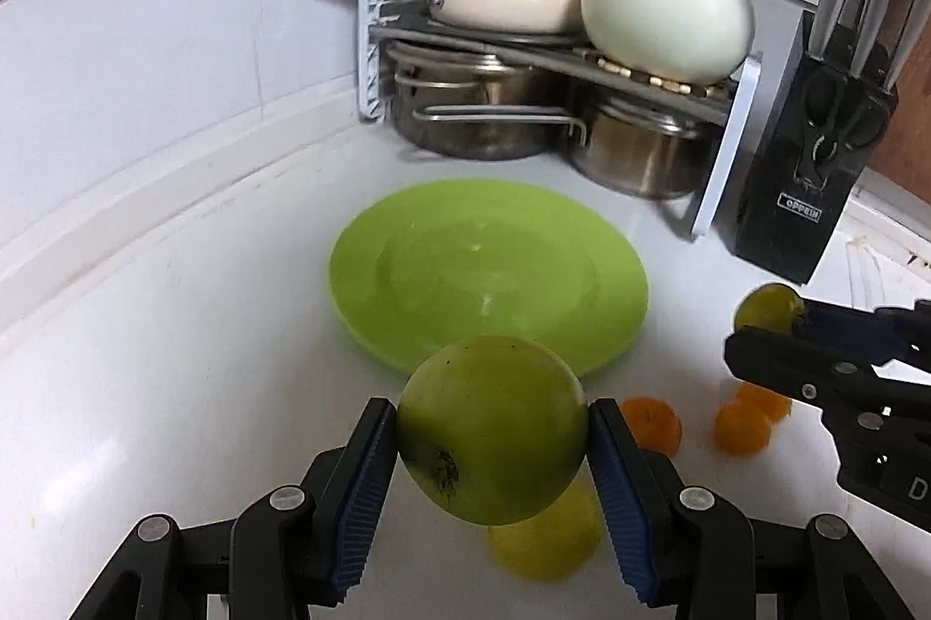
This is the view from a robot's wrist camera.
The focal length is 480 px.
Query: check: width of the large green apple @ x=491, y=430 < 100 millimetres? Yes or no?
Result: Yes.
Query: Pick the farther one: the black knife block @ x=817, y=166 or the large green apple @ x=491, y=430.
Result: The black knife block is the more distant one.
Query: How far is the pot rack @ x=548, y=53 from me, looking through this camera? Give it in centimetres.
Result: The depth is 38.2 centimetres.
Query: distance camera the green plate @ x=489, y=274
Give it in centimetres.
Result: Approximately 33.8 centimetres.
